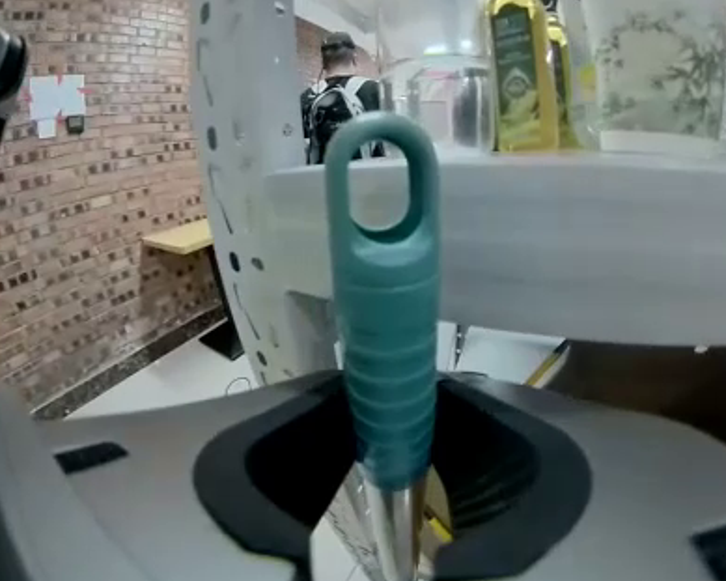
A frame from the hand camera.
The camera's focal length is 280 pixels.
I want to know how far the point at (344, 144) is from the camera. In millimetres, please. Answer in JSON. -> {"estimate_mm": 58}
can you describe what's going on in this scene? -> a gripper is around a utensil with a teal handle and a metal shaft, right in front of a white shelf. bottles of yellow liquid and some clear containers sit on the shelf. behind it there's a brick wall with paper stuck on it, and a person facing away wearing a cap and a backpack.
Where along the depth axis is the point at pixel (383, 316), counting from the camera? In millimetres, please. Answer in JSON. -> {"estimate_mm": 72}
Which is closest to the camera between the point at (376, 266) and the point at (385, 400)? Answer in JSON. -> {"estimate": "point at (376, 266)"}
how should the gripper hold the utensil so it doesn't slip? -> close firmly on the ridged part of the handle and keep it upright.
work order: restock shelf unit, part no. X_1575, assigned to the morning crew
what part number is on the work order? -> X_1575
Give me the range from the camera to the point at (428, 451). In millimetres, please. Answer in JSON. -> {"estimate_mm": 101}
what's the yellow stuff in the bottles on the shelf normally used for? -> probably cooking, it looks like oil
